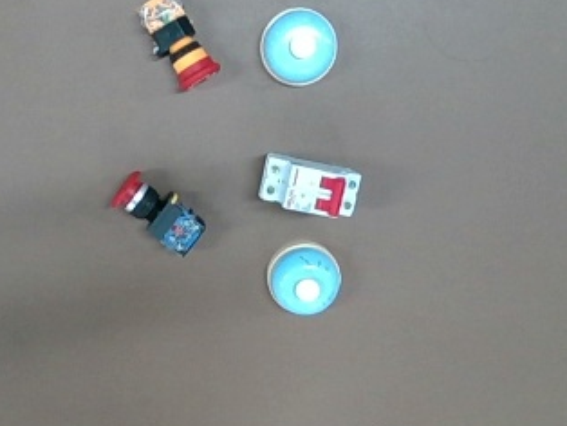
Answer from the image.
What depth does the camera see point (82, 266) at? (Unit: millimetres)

614 mm.

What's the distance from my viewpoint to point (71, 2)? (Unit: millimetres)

568 mm.

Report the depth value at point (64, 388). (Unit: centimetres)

64 cm.

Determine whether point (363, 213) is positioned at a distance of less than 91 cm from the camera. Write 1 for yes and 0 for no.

1

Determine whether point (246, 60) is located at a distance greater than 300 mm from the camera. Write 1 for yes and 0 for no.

1

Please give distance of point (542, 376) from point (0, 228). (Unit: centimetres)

51 cm.

